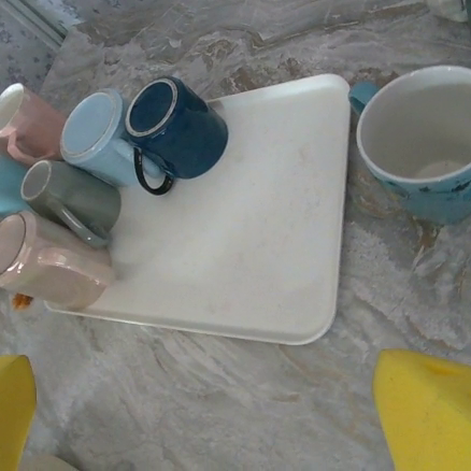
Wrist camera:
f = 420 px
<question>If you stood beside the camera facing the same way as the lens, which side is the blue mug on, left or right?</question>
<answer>right</answer>
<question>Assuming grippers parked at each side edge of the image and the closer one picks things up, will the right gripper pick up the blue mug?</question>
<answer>yes</answer>
